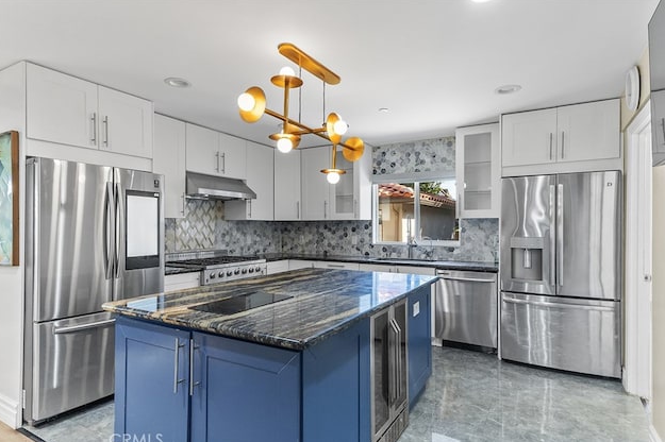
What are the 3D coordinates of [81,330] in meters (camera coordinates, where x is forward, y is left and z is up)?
(2.68, 1.79, -0.79)

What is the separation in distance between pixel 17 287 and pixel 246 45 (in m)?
2.22

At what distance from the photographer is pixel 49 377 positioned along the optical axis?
2.54m

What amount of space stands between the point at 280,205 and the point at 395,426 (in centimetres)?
352

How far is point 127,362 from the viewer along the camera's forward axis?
1949 millimetres

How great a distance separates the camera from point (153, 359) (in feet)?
6.02

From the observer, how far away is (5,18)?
203cm

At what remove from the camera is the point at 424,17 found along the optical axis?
2.03 meters

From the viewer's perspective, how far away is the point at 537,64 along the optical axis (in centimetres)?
260

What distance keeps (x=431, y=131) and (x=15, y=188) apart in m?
3.90

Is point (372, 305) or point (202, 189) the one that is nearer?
point (372, 305)

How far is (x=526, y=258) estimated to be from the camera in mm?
3552

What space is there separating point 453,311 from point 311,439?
2.86 meters

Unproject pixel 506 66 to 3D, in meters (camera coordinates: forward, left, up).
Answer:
(2.64, -1.23, 1.09)

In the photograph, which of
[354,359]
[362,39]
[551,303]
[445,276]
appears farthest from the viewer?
[445,276]

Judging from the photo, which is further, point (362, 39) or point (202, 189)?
point (202, 189)

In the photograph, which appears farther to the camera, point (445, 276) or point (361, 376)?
point (445, 276)

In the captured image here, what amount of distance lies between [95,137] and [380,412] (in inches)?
111

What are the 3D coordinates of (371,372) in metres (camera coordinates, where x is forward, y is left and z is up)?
(2.00, -0.21, -0.81)

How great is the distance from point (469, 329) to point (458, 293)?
39 centimetres

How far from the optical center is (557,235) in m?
3.38

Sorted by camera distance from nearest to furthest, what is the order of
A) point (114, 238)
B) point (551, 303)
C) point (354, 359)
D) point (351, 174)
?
1. point (354, 359)
2. point (114, 238)
3. point (551, 303)
4. point (351, 174)

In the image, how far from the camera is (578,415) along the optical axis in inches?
103
